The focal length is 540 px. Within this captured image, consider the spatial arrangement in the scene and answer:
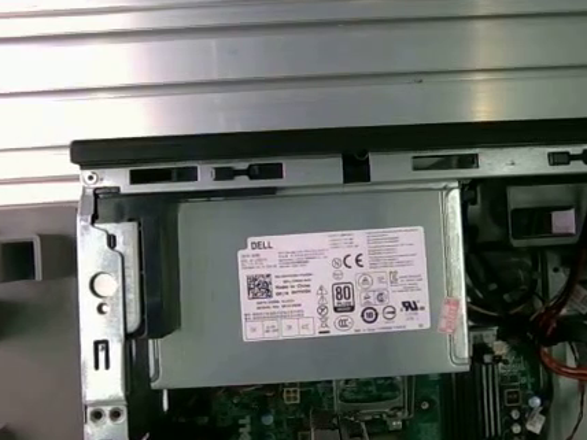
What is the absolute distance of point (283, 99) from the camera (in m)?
0.385

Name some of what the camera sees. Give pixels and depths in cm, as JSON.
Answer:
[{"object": "power supply", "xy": [320, 296], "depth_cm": 22.2}]

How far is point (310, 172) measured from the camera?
0.702 ft

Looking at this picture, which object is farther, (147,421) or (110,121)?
(110,121)

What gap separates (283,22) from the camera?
38.6 centimetres

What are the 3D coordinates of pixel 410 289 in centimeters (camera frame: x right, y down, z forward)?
(4.8, 2.9, 22.2)

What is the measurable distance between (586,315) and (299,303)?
0.223 meters

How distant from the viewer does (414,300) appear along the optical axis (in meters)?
0.221

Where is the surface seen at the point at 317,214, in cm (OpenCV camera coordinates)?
(1.0, -0.2, 22.2)

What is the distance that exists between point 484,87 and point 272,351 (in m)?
0.265

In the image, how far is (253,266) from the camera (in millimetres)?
222

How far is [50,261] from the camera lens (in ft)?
1.132

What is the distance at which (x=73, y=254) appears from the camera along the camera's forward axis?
1.230ft

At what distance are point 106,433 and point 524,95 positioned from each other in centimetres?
34.3

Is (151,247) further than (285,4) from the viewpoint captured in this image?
No

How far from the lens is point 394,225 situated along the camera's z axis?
0.222 meters

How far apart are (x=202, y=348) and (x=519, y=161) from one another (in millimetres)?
148

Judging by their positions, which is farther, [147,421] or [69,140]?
[69,140]
